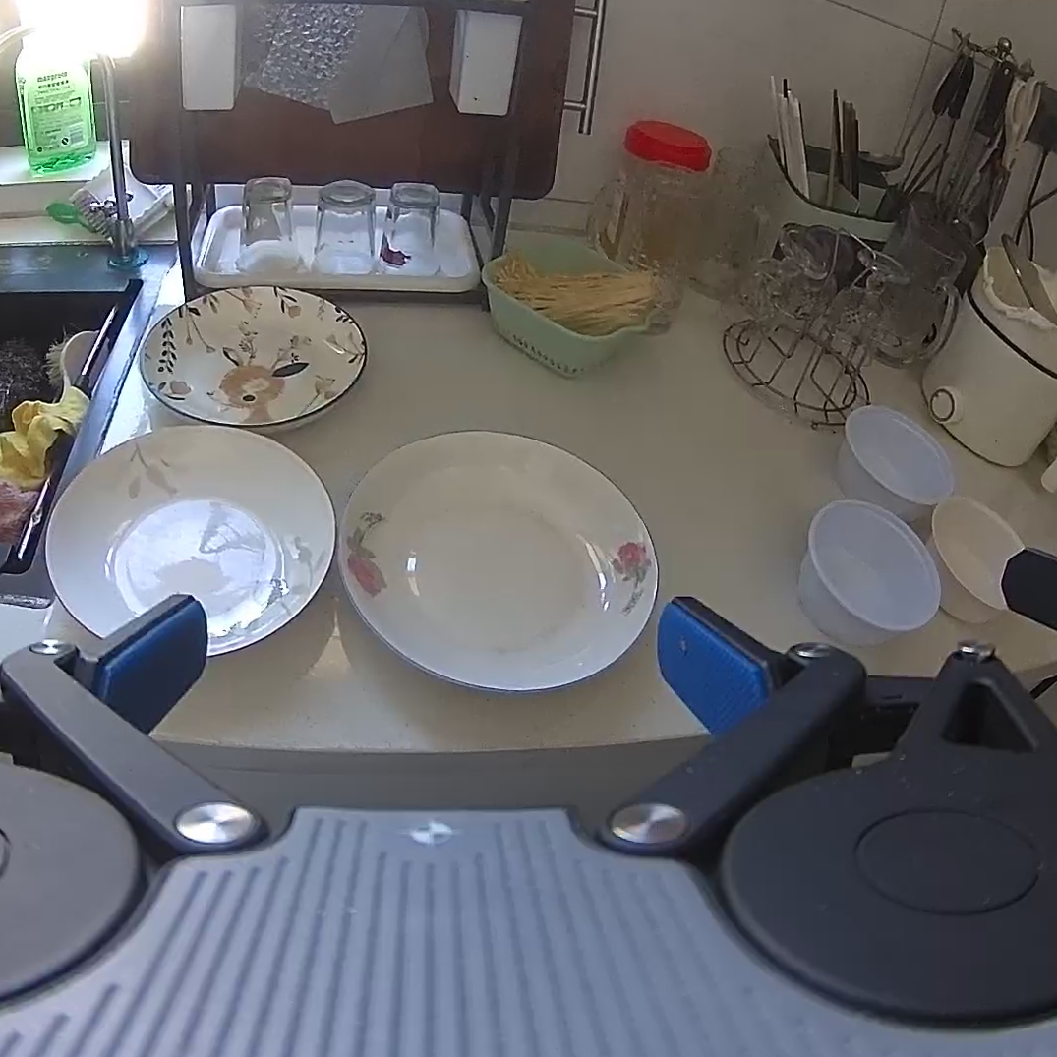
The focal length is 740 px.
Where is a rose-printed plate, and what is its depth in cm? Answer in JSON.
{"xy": [500, 559], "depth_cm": 48.5}
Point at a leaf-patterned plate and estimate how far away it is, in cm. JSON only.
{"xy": [255, 358], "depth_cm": 60.8}
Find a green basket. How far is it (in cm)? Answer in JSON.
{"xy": [574, 314], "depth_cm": 61.8}
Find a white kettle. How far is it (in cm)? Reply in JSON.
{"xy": [1017, 368], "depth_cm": 56.1}
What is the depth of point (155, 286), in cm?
68.5
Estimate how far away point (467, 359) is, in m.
0.644
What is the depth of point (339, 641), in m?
0.432
